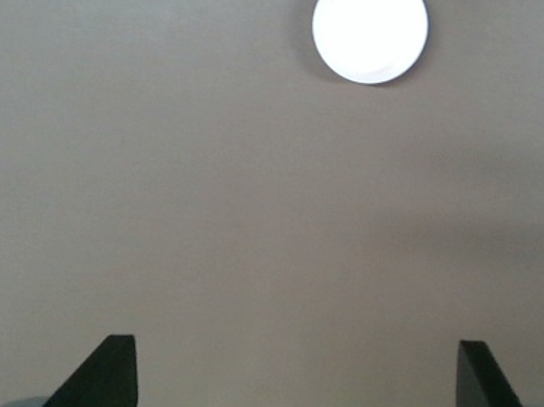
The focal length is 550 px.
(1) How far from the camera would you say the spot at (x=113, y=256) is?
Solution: 70.3 centimeters.
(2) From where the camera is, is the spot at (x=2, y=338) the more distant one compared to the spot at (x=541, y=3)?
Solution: Yes
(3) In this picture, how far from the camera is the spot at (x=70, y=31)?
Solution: I'd estimate 64.1 centimeters.
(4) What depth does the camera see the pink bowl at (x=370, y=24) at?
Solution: It's about 59.2 centimeters away.
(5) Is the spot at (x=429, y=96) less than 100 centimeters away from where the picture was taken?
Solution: Yes
